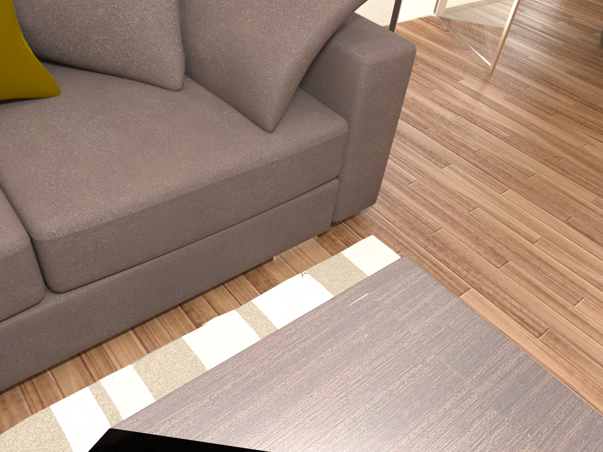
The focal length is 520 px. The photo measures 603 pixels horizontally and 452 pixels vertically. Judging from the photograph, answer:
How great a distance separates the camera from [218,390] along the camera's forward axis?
3.08 ft

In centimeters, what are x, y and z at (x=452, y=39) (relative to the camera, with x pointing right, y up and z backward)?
(111, 137, -384)

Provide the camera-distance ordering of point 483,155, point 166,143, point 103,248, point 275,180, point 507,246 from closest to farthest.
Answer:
point 103,248 < point 166,143 < point 275,180 < point 507,246 < point 483,155

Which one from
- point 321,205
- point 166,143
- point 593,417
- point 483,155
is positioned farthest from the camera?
point 483,155

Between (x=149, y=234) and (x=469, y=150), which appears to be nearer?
(x=149, y=234)

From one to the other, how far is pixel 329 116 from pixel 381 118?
21 centimetres

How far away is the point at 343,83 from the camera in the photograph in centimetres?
172

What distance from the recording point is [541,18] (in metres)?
4.41

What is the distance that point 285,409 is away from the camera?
36.5 inches

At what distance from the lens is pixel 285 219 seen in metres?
1.81

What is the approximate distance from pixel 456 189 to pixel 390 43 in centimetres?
95

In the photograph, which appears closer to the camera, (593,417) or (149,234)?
(593,417)

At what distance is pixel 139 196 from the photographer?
134cm

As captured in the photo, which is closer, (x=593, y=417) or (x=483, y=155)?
(x=593, y=417)

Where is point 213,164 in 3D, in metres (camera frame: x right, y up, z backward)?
(-0.25, 0.17, -1.46)

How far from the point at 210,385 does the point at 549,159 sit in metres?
2.40

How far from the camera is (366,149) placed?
1884mm

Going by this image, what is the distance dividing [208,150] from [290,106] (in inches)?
15.0

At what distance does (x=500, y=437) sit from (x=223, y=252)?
40.0 inches

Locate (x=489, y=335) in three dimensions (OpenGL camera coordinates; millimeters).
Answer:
(395, -230, -1101)

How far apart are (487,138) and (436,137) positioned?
0.95 feet

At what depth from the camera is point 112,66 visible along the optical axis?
1650 mm

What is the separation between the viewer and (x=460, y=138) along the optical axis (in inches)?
110
